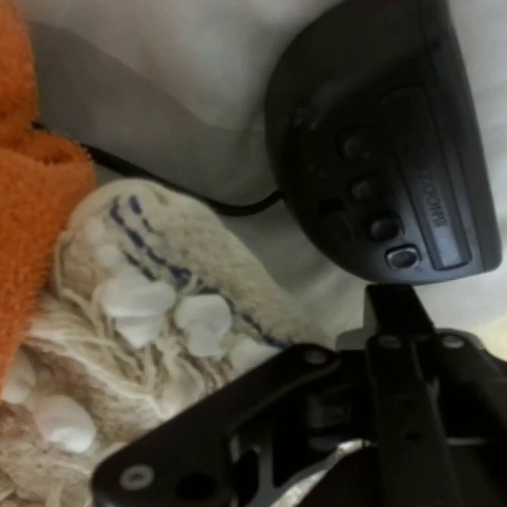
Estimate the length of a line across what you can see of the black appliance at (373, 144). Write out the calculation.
Actual span ≈ 6.1 cm
Endpoints: (272, 166), (477, 123)
Apparent span = √((477 − 272)² + (166 − 123)²) = 209 px
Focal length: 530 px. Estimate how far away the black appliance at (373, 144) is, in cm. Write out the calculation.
Depth = focal length × actual span / apparent span = 530 × 6.1 / 209 = 15.5 cm
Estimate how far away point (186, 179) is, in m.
0.183
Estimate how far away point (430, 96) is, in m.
0.140
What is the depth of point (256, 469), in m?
0.103
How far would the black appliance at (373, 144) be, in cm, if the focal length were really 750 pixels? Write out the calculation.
Depth = focal length × actual span / apparent span = 750 × 6.1 / 209 = 21.9 cm
